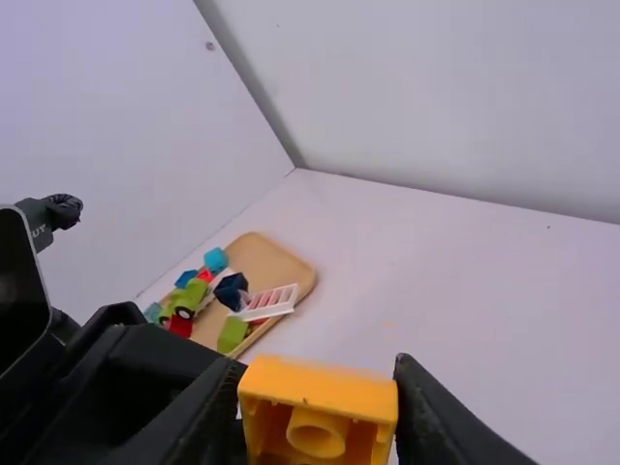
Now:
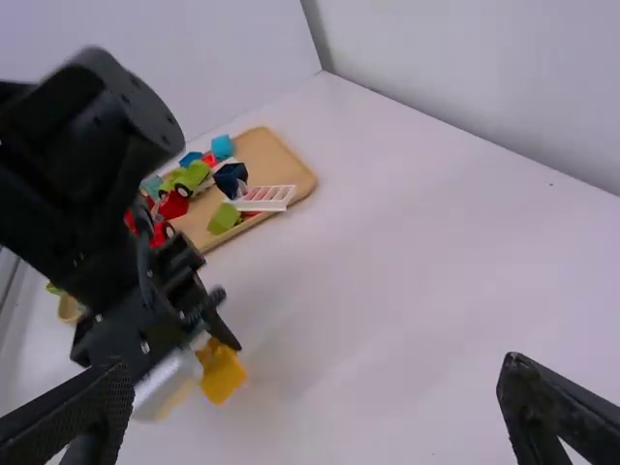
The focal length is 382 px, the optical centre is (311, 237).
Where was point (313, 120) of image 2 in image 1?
[298, 215]
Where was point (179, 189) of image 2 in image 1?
[180, 312]
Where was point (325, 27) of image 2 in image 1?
[290, 131]
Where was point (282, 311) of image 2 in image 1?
hidden
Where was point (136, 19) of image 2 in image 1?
[116, 161]
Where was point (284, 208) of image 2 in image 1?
[291, 309]
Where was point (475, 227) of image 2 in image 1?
[489, 286]
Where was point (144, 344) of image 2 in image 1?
out of view
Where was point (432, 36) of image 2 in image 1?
[392, 119]
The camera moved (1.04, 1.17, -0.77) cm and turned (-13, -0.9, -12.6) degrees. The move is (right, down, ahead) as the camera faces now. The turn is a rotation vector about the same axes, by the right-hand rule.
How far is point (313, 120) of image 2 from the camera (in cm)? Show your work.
Same point in image 1: (298, 215)
Lens distortion: small
Corrected for the turn = (298, 215) rotated by (13, 0.9, 12.6) degrees = (319, 124)
Shift in x = 319 - 313 = 6 px, too small to triangulate
Depth ≈ 66.8 cm
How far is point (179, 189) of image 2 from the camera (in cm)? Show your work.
Same point in image 1: (180, 312)
Lens distortion: small
Corrected for the turn = (180, 312) rotated by (13, 0.9, 12.6) degrees = (184, 196)
Shift in y = 196 - 189 = 7 px, too small to triangulate
Depth ≈ 57.6 cm
